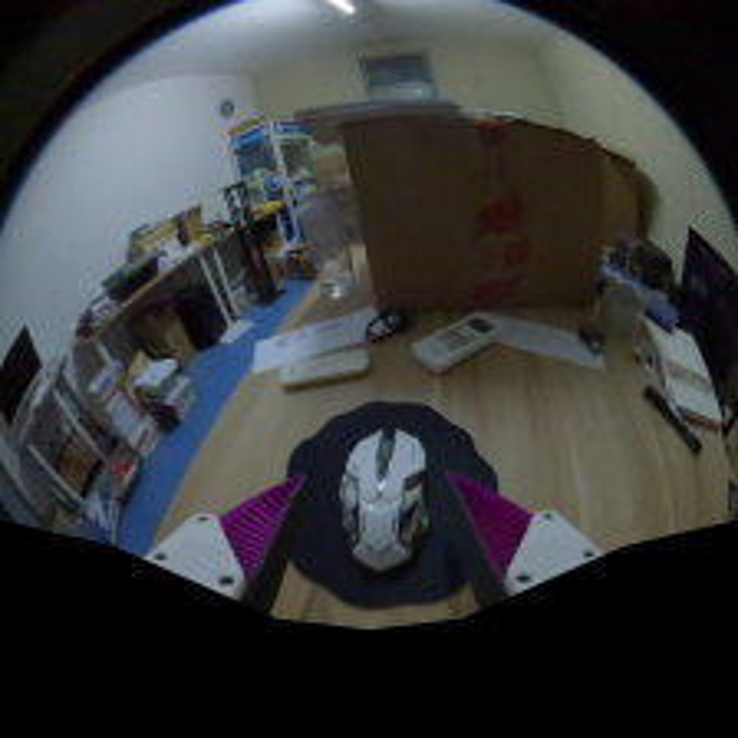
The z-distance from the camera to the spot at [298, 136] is 257.6 cm.
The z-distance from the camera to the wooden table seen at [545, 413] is 27.0 cm.
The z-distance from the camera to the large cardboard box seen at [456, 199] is 32.7 cm.
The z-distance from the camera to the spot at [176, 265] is 159.4 cm.
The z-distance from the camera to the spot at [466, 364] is 35.2 cm.
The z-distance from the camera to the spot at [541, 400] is 28.5 cm.
